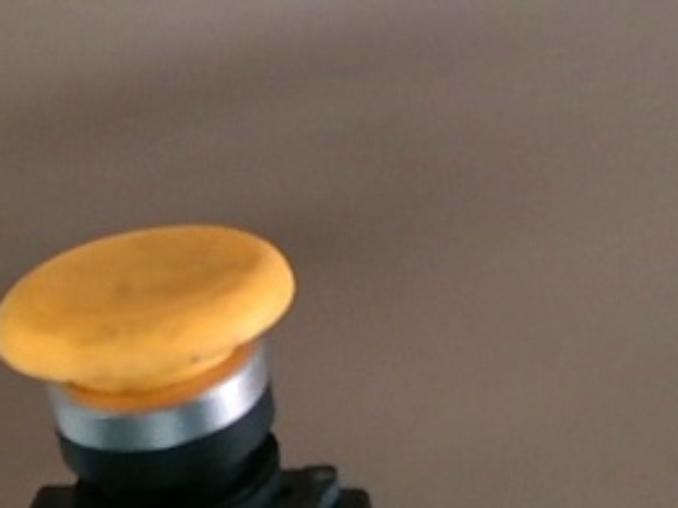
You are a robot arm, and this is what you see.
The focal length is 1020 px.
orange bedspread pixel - Not found.
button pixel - (147, 310)
